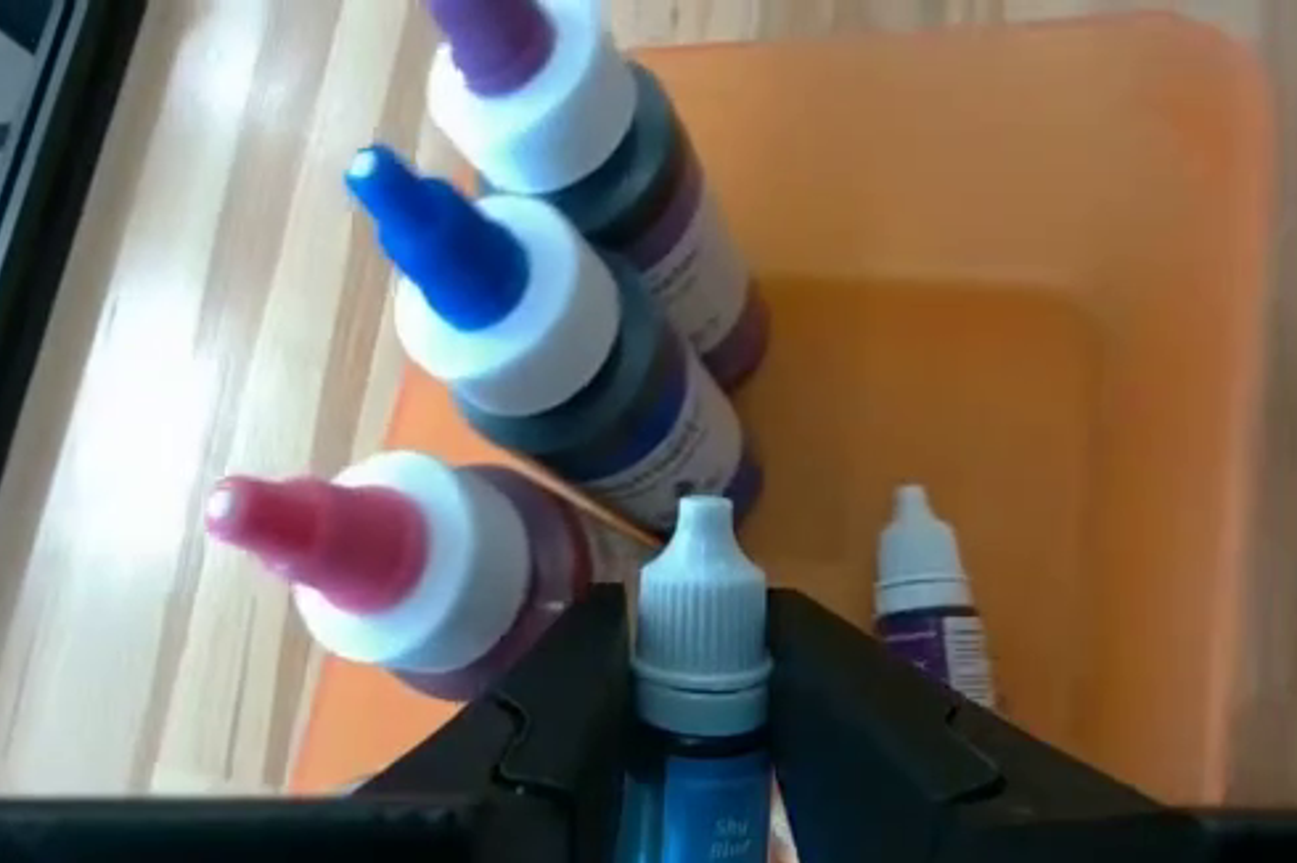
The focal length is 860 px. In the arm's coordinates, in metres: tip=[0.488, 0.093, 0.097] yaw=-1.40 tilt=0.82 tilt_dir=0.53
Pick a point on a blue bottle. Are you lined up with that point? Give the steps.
Blue bottle: pixel (702, 716)
Going straight down, the gripper lands at: (712, 634)
Gap right in the picture ≈ 0.003 m
Gap up in the picture ≈ -0.012 m
Picture right, in the arm's axes = (cos(yaw), sin(yaw)) = (cos(-1.40), sin(-1.40)) = (0.170, -0.985)
Picture up, in the arm's axes = (-sin(yaw), cos(yaw)) = (0.985, 0.170)
Move = gap right × picture right + gap up × picture up = 0.003 × (0.170, -0.985) + (-0.012) × (0.985, 0.170) = (-0.011, -0.005) m
New position = tip + move = (0.488, 0.093) + (-0.011, -0.005) = (0.477, 0.088) m
Distance to move = √((-0.011)² + (-0.005)²) = 0.012 m
Lined up (within 0.02 m)? 0.012 < 0.02, so yes
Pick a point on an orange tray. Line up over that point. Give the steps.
Orange tray: pixel (1158, 398)
Going straight down, the gripper lands at: (712, 634)
Gap right in the picture ≈ 0.074 m
Gap up in the picture ≈ 0.057 m
Picture right, in the arm's axes = (cos(yaw), sin(yaw)) = (cos(-1.40), sin(-1.40)) = (0.170, -0.985)
Picture up, in the arm's axes = (-sin(yaw), cos(yaw)) = (0.985, 0.170)
Move = gap right × picture right + gap up × picture up = 0.074 × (0.170, -0.985) + 0.057 × (0.985, 0.170) = (0.069, -0.063) m
New position = tip + move = (0.488, 0.093) + (0.069, -0.063) = (0.557, 0.030) m
Distance to move = √(0.069² + (-0.063)²) = 0.093 m
Lined up already (within 0.02 m)? 0.093 ≥ 0.02, so no
